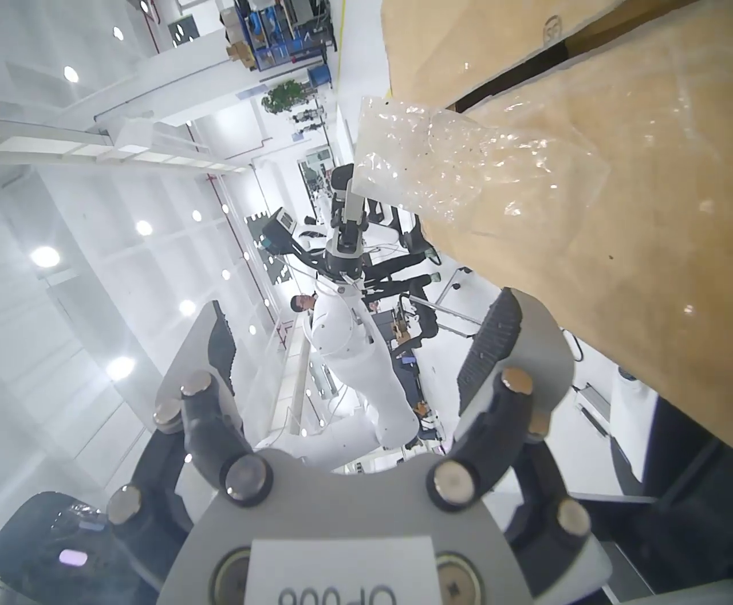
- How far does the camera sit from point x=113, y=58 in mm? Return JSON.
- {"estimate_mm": 3977}
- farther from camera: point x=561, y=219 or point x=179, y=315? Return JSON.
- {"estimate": "point x=179, y=315"}
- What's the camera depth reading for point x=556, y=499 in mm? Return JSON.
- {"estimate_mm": 63}
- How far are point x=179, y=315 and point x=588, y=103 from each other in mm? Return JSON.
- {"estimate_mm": 5583}
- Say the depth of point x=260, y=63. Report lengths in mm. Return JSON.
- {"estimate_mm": 4363}
